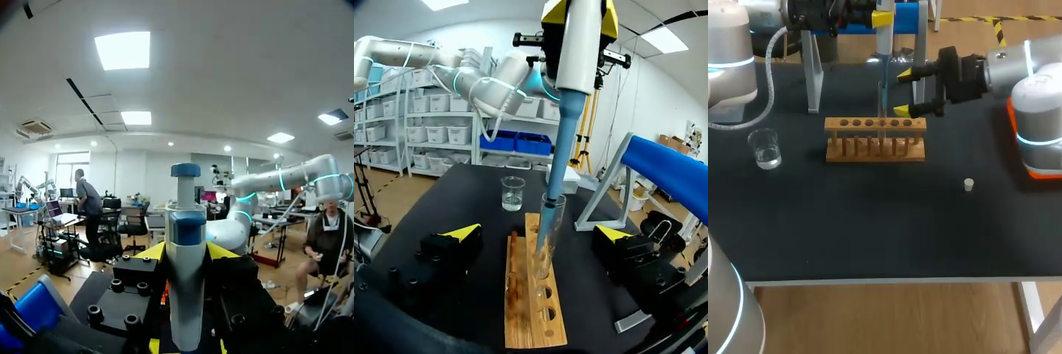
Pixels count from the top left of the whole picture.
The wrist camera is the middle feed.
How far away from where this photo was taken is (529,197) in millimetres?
519

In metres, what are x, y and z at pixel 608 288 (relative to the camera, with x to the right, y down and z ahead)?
(0.148, 0.221, 0.217)

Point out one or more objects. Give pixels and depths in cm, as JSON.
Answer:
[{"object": "white wall", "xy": [653, 103], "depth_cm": 208.4}]

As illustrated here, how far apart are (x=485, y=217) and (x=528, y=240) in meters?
0.197

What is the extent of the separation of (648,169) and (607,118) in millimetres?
2459

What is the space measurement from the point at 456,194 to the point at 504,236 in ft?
0.780

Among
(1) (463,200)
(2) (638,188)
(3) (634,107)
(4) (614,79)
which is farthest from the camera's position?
(3) (634,107)

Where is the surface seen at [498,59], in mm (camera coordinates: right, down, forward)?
(-511, -1716, 1788)

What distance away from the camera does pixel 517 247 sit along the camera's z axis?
291 millimetres

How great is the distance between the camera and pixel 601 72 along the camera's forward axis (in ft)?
4.388

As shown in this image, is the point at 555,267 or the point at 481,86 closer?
the point at 555,267

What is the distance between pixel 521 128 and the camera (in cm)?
223.7

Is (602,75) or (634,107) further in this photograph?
(634,107)

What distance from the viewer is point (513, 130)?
88.59 inches

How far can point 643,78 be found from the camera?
188.6 cm

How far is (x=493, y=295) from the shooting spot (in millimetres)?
202

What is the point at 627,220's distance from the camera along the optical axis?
42.3 centimetres

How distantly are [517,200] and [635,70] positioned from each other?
309.8 cm
